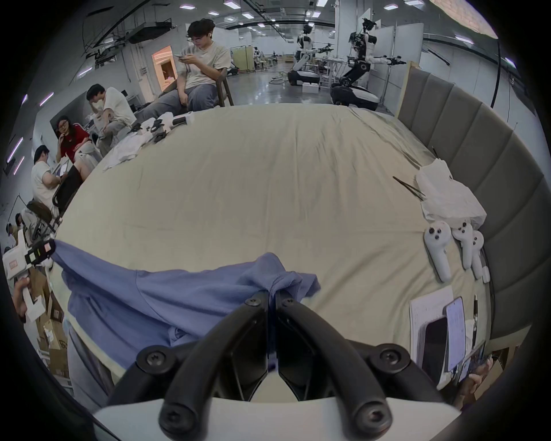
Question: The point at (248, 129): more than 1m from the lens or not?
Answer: no

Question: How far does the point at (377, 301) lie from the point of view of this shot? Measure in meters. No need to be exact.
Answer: 0.22

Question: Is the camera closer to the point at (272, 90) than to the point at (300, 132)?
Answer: no

